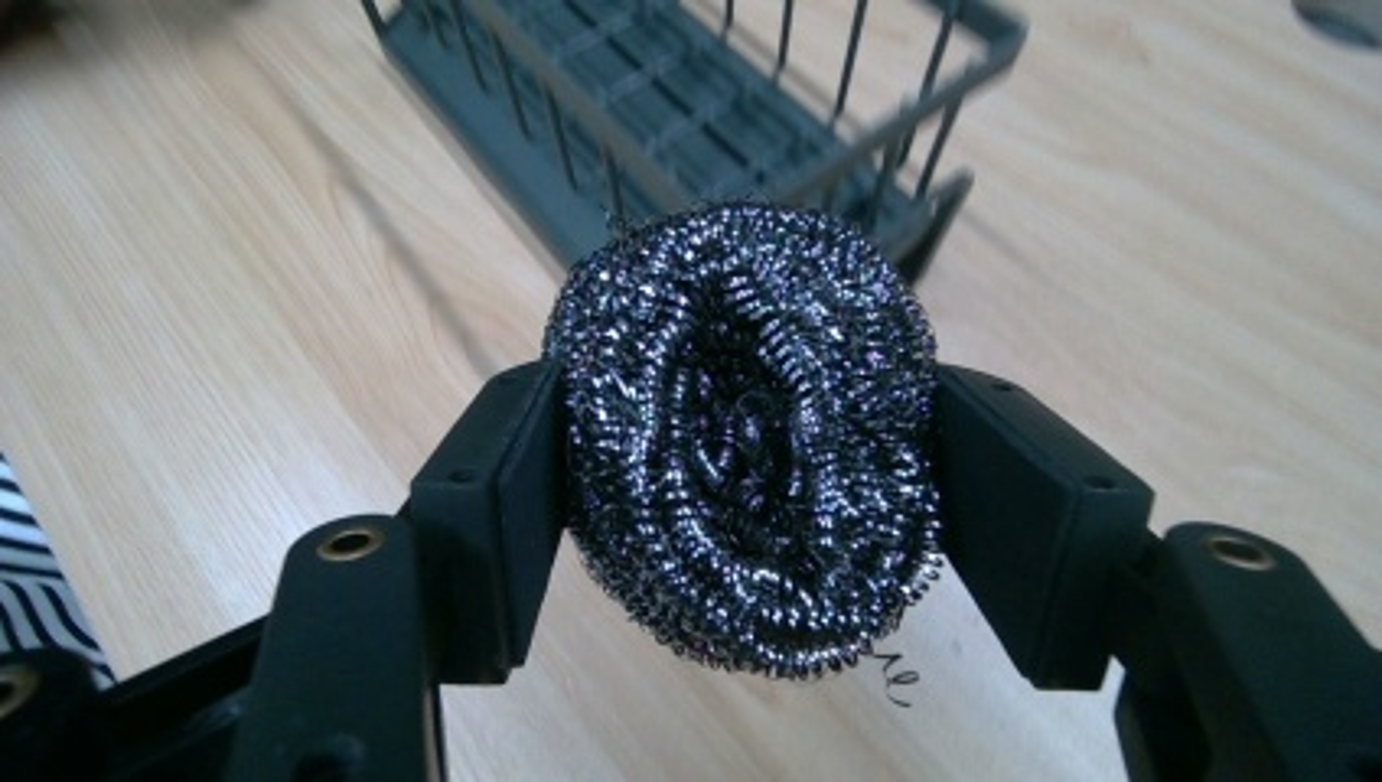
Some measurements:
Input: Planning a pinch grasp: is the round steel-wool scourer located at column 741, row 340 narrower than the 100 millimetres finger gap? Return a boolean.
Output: true
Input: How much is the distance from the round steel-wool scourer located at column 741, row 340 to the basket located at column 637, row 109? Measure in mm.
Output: 180 millimetres
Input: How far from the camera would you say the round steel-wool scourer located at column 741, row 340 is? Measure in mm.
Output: 93 millimetres
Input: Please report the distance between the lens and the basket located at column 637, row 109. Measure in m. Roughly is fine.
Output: 0.25 metres
